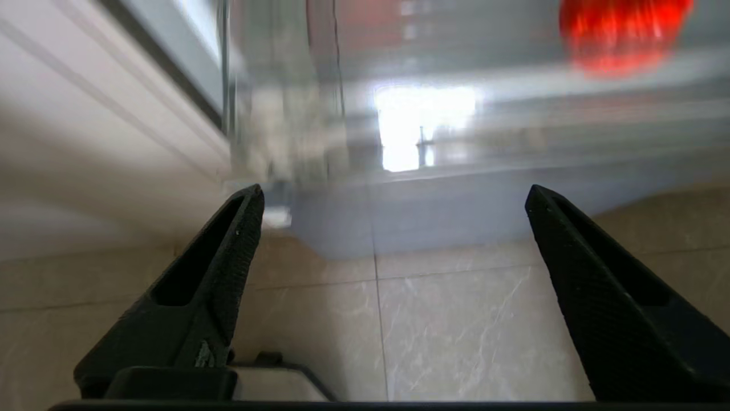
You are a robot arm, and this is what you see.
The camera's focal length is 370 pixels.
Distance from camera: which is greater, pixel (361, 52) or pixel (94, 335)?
pixel (94, 335)
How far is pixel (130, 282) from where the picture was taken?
1129 mm
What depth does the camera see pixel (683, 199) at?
1123 mm
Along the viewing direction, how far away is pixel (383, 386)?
1042 mm
